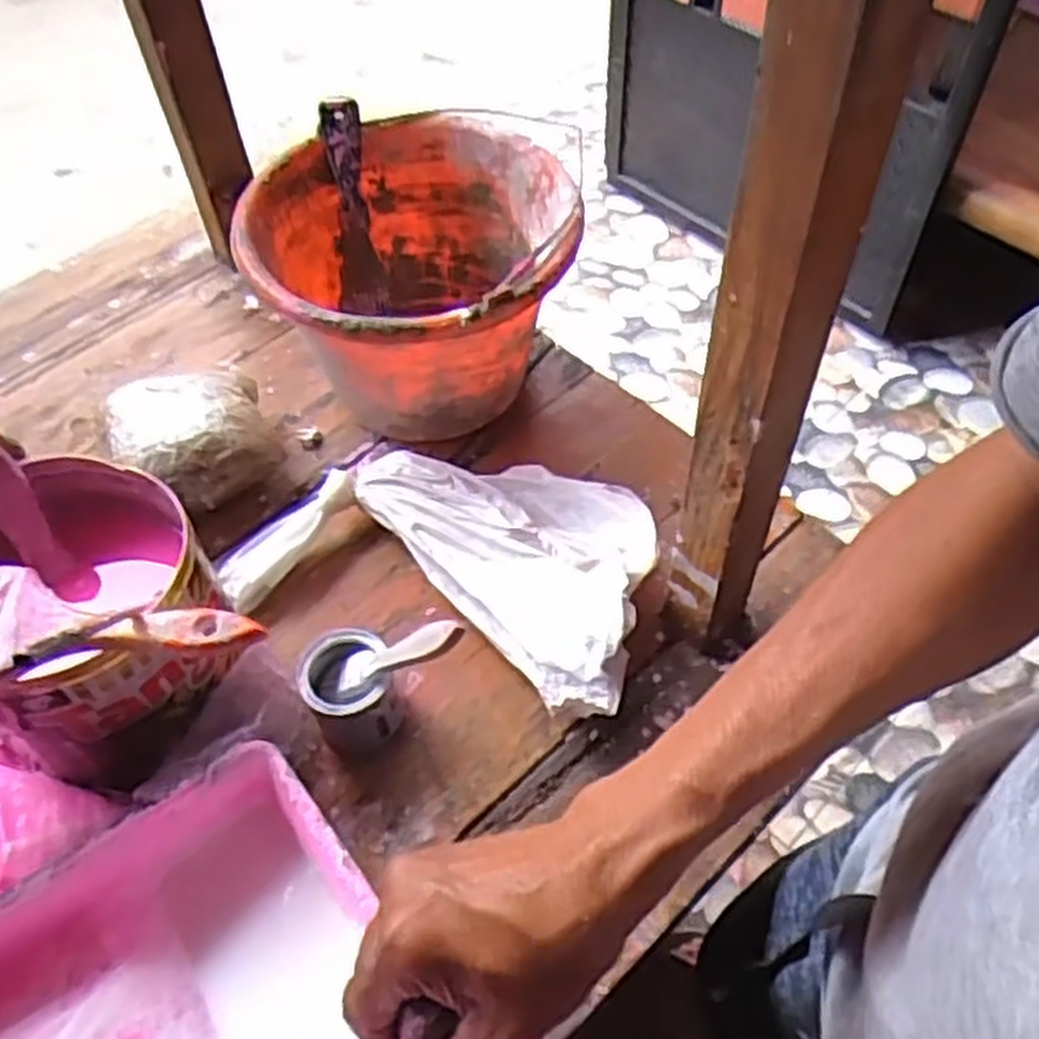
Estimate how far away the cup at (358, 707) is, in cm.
58.7
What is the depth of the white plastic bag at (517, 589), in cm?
65.4
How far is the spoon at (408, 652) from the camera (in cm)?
54.4
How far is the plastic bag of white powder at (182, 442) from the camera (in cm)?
70.0
